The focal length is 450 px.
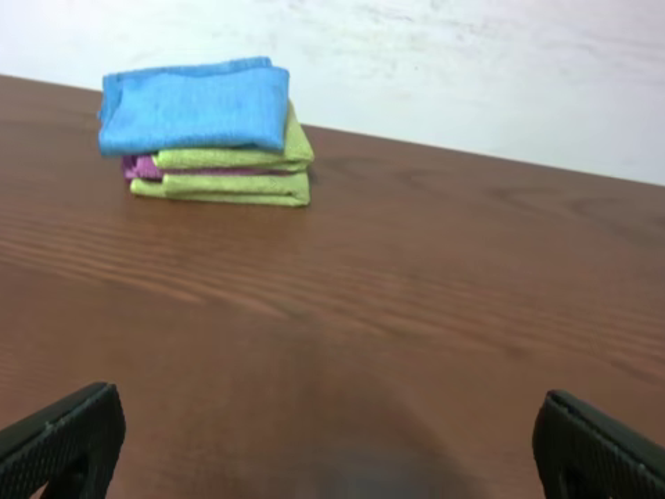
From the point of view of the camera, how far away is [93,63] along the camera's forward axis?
0.612 metres

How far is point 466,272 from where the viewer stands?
400mm

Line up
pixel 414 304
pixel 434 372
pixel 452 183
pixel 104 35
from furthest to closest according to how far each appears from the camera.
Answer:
pixel 104 35
pixel 452 183
pixel 414 304
pixel 434 372

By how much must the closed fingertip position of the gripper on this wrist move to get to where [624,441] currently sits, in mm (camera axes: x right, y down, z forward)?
(48, -4, -24)

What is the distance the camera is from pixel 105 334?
0.966 feet

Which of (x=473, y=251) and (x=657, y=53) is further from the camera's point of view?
(x=657, y=53)

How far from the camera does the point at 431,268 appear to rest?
399 millimetres

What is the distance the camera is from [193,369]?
282 millimetres

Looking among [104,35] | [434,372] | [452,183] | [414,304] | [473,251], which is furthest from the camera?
[104,35]

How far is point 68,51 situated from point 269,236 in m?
0.449

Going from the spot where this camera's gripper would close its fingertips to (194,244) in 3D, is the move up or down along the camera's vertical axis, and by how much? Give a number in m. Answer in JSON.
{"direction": "up", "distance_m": 0.038}

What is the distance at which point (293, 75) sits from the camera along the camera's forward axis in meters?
0.600

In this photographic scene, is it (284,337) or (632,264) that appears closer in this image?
(284,337)

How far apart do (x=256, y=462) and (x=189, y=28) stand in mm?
546

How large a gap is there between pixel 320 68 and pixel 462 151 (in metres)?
0.219

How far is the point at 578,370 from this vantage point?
0.325 meters

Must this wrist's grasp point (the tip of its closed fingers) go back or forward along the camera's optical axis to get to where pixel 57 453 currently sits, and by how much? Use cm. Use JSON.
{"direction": "back", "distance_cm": 2.2}

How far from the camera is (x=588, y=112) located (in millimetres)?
597

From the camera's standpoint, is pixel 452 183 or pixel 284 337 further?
pixel 452 183

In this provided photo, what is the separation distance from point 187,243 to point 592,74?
0.539 metres

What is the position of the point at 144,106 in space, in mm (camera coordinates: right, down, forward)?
(-170, -130, 404)

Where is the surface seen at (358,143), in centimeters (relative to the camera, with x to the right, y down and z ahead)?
(3.3, -13.8, 58.7)

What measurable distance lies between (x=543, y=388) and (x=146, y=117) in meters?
0.386

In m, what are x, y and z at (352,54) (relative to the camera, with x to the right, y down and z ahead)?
(0.026, -0.252, 0.582)

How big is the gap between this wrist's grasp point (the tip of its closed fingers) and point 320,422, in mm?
184

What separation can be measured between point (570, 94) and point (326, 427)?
545mm

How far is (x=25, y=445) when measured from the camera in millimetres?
66
